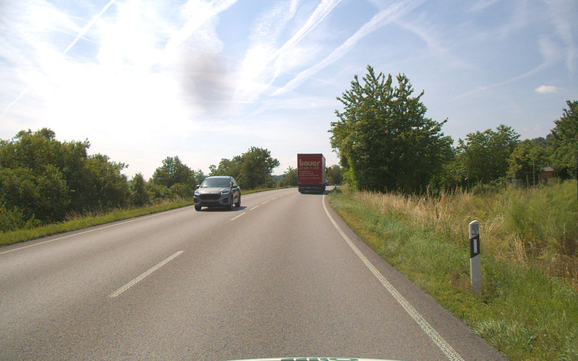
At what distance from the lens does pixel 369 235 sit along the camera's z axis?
13046 millimetres

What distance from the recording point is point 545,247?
910 cm

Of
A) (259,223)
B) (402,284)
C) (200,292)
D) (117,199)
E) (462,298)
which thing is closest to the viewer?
(462,298)

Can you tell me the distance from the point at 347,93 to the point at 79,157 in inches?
743

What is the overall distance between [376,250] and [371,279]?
3.18m

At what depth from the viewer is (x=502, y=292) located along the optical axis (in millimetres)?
6004

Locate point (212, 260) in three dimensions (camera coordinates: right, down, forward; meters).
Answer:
(-1.50, 1.47, 9.02)

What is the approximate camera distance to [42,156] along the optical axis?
990 inches

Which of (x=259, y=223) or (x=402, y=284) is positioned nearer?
(x=402, y=284)

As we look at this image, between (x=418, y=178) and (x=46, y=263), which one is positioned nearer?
(x=46, y=263)

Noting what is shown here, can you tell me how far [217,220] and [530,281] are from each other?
12.9 meters

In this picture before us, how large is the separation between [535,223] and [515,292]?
18.1ft

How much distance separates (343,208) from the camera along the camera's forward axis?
2407 cm

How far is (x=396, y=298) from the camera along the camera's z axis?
6.26 meters

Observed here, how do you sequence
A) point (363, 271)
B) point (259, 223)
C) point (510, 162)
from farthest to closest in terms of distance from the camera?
point (510, 162) → point (259, 223) → point (363, 271)

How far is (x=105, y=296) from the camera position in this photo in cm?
637

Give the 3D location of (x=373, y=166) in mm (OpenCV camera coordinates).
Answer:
(5659, -731, 34458)

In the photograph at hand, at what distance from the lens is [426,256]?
8.43m

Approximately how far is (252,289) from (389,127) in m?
28.9

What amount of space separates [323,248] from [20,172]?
59.2 ft

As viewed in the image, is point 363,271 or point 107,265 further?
point 107,265

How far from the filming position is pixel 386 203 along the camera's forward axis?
66.2 ft

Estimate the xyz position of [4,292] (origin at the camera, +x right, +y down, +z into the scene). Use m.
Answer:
(-3.92, 1.49, 6.59)
